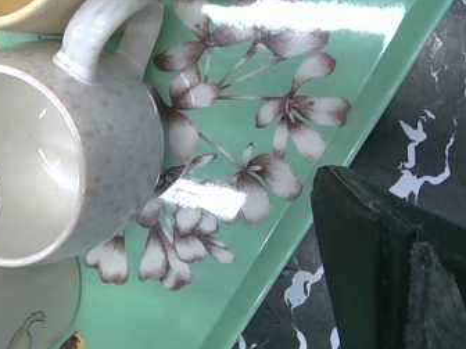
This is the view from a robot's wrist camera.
If the camera were rotated 180 degrees about its viewing axis, would the pale speckled cup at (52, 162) appear to the left of the gripper?
no
In the camera view, which side of the pale speckled cup, right or left, faces away from the gripper?
left
